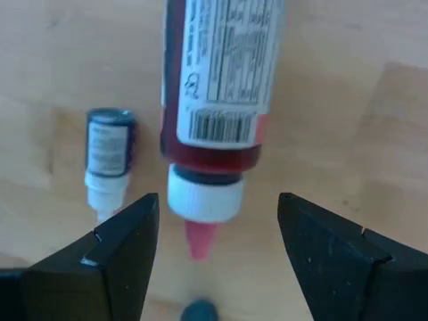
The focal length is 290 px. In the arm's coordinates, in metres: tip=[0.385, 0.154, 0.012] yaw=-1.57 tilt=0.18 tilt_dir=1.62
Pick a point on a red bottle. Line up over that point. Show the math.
Red bottle: at (216, 98)
Spot straight below the gripper: (225, 208)
Error right in the picture ≈ -0.003 m
Error up in the picture ≈ 0.043 m
Picture right, in the arm's axes = (cos(yaw), sin(yaw)) = (cos(-1.57), sin(-1.57)) = (0.001, -1.000)
Picture up, in the arm's axes = (-sin(yaw), cos(yaw)) = (1.000, 0.001)
Move = error right × picture right + error up × picture up = -0.003 × (0.001, -1.000) + 0.043 × (1.000, 0.001) = (0.043, 0.003) m
Goal = tip + move = (0.385, 0.154) + (0.043, 0.003) = (0.428, 0.157) m
Distance to move = √(0.043² + 0.003²) = 0.043 m
Lined up before the move (within 0.02 m)? 0.043 ≥ 0.02, so no
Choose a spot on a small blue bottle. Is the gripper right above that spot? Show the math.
Small blue bottle: at (107, 153)
Spot straight below the gripper: (225, 208)
Error right in the picture ≈ -0.045 m
Error up in the picture ≈ 0.019 m
Picture right, in the arm's axes = (cos(yaw), sin(yaw)) = (cos(-1.57), sin(-1.57)) = (0.001, -1.000)
Picture up, in the arm's axes = (-sin(yaw), cos(yaw)) = (1.000, 0.001)
Move = error right × picture right + error up × picture up = -0.045 × (0.001, -1.000) + 0.019 × (1.000, 0.001) = (0.019, 0.045) m
Goal = tip + move = (0.385, 0.154) + (0.019, 0.045) = (0.404, 0.199) m
Distance to move = √(0.019² + 0.045²) = 0.049 m
Lined up (within 0.02 m)? 0.049 ≥ 0.02, so no
